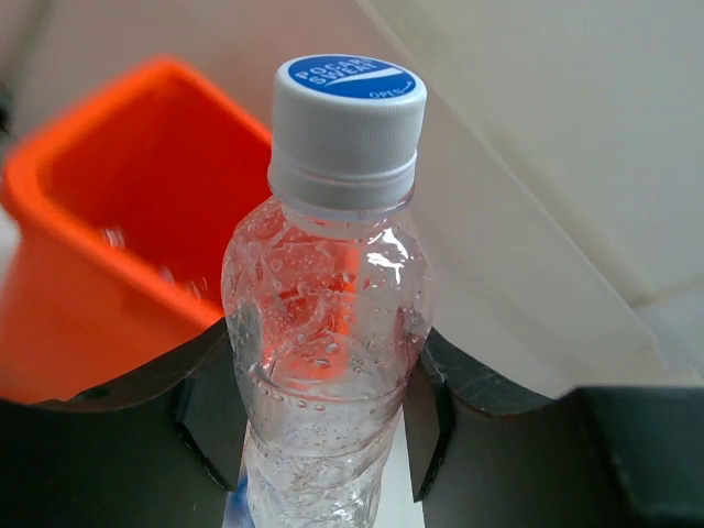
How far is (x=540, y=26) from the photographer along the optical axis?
0.560 meters

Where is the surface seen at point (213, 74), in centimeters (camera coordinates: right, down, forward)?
(-18.8, -28.1, 62.2)

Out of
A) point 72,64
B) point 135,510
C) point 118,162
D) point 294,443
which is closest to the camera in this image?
point 135,510

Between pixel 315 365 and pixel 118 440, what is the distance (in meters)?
0.053

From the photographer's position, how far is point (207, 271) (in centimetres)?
65.3

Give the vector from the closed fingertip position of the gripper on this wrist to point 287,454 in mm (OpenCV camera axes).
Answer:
(-10, 34, -32)

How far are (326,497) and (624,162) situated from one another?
2.416 ft

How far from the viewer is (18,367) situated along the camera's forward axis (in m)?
0.419

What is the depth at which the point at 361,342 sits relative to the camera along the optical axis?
0.102 m

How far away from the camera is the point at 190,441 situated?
0.254ft

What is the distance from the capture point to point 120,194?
555 millimetres

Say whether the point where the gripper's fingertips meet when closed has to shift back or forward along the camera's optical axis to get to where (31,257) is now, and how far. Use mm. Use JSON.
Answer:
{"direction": "forward", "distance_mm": 147}

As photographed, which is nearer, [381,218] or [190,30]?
[381,218]

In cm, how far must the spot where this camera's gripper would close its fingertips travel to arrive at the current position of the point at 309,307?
5.1

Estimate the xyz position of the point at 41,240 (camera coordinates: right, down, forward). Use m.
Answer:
(-0.197, -0.018, 0.279)

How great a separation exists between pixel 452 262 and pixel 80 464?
0.811 metres

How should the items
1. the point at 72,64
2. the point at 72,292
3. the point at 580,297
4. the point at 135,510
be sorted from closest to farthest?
the point at 135,510 < the point at 72,292 < the point at 72,64 < the point at 580,297

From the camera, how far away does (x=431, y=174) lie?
705mm

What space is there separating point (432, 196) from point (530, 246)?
0.215 meters

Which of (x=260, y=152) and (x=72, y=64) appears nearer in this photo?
(x=260, y=152)

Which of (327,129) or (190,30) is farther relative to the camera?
(190,30)

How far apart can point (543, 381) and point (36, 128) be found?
1169 mm

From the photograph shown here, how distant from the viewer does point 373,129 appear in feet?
0.269

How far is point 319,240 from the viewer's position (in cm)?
9.7

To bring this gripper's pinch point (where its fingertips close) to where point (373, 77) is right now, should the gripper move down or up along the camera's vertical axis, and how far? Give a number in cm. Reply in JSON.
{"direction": "up", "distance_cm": 5.6}

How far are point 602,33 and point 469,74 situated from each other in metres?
0.172

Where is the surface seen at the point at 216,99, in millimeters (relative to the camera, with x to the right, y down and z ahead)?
(-146, -194, 493)
